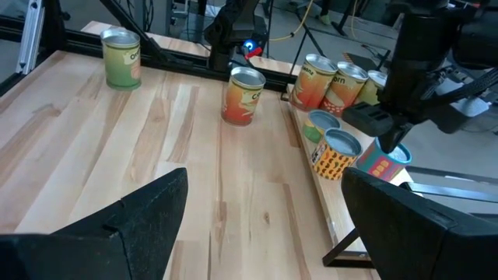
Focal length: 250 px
> If the robot must leave behind whichever item appears nearer the top of the photo, which of the blue-rimmed can near <383, 164> or the silver-lidded can near <120, 39> does it take?
the blue-rimmed can
> Taking error as where the robot ended minus where it should be, in image x increasing rightward: if it should be at the blue-rimmed can near <383, 164> but ended at the silver-lidded can near <120, 39>, is the error negative or positive?
negative
> If the camera wanted to lean toward the blue-rimmed can near <383, 164>, which way would it lean, left or right?
right
